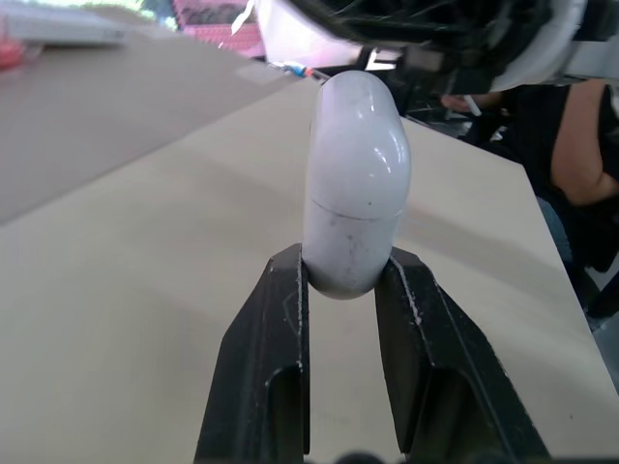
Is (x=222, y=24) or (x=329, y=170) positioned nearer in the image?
(x=329, y=170)

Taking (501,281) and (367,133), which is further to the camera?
(501,281)

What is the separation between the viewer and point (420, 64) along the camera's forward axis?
0.519 ft

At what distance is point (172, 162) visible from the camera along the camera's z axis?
0.31 m

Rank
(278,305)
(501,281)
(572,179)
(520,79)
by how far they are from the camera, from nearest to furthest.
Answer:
1. (278,305)
2. (520,79)
3. (501,281)
4. (572,179)

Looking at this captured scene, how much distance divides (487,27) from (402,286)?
4.58 inches

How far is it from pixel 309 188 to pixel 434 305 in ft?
0.11

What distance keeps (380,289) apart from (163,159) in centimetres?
27.1

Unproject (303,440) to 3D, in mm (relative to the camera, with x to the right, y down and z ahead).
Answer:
(-1, 36, 66)

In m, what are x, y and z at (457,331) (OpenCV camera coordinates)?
(0.025, 0.017, 0.066)

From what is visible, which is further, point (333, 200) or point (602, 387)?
point (602, 387)

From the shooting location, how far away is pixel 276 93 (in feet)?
1.77

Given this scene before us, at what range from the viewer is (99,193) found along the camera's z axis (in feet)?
0.82

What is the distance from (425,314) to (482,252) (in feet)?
1.00

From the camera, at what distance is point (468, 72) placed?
0.15m

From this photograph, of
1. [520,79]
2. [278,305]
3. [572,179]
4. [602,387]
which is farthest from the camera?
[572,179]

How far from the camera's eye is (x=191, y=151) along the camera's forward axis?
1.093 ft

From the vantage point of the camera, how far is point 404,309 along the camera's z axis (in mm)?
69

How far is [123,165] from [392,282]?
10.56 inches

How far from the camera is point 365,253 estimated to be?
7.9cm

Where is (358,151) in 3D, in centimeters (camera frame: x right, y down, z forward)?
(0.9, -1.6, 7.2)

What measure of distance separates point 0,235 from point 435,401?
23.4 cm

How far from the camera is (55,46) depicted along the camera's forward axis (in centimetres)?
43.3
